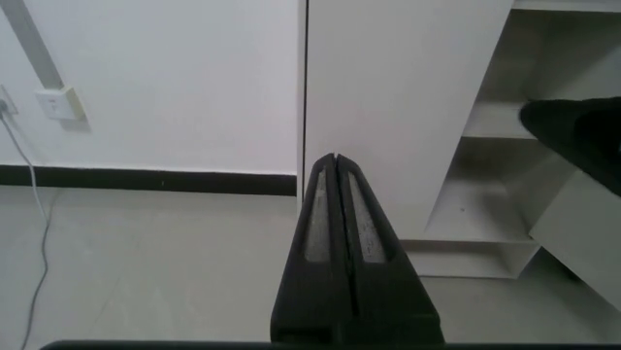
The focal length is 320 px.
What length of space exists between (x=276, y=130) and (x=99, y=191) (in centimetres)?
48.3

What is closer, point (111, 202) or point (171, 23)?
point (171, 23)

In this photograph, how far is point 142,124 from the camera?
27.76 inches

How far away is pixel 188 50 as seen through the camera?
615 mm

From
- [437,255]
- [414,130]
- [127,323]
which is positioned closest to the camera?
[414,130]

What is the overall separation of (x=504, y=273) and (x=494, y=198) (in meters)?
0.174

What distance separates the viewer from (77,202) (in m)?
0.771

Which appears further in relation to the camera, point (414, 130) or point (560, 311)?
point (560, 311)

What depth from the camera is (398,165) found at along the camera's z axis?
1.593 ft

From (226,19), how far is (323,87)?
308 millimetres

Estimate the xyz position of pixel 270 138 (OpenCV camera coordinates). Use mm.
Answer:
(-90, -96, 726)

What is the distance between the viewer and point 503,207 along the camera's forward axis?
662 millimetres

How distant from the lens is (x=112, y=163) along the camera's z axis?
0.762 metres

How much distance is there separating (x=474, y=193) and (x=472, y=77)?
14.42 inches

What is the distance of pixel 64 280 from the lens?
25.00 inches

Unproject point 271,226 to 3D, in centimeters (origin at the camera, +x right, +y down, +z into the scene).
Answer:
(-8.9, 10.6, 74.2)

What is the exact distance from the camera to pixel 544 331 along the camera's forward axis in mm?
628
